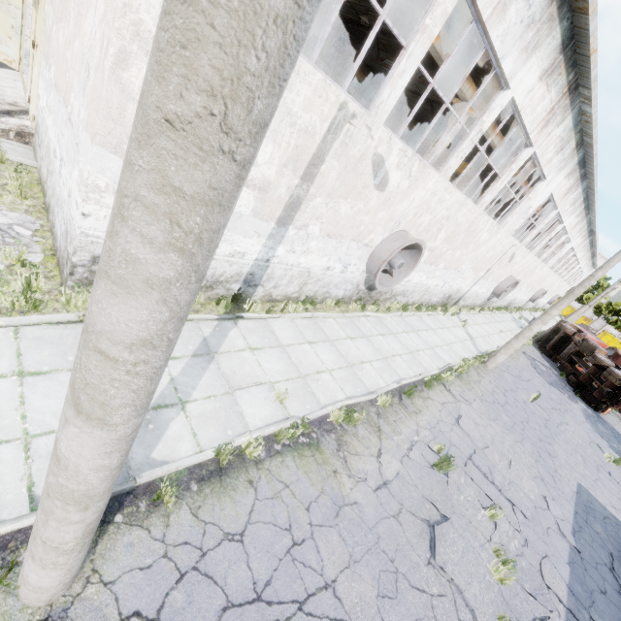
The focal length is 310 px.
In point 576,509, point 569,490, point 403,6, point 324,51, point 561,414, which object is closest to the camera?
point 403,6

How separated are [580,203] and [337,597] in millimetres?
26025

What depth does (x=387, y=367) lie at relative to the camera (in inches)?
400

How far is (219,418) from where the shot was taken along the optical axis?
5555 millimetres

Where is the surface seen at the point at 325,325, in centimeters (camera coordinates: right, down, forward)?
(49, 49, 1009)

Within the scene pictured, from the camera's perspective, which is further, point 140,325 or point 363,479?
point 363,479

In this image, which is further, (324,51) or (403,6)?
(324,51)

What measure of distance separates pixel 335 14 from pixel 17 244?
22.1 feet

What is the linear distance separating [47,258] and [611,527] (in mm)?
17338

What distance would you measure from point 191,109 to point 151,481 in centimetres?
486

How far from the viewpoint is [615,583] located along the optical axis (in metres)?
7.90

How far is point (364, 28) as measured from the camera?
715 inches

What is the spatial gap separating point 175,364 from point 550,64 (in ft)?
41.1

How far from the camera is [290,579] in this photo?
427 centimetres

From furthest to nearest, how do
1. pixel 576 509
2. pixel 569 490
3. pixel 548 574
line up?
pixel 569 490, pixel 576 509, pixel 548 574

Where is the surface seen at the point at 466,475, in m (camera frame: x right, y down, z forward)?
(3.99, 4.24, 7.96)

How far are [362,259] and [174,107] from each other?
996cm

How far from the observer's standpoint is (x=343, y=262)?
1005cm

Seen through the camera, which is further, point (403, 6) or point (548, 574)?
point (403, 6)

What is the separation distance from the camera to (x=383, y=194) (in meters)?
8.73

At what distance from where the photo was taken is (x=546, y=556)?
728cm

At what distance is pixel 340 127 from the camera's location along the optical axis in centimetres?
643

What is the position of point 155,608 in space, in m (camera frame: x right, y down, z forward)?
(-1.70, 3.27, 3.40)
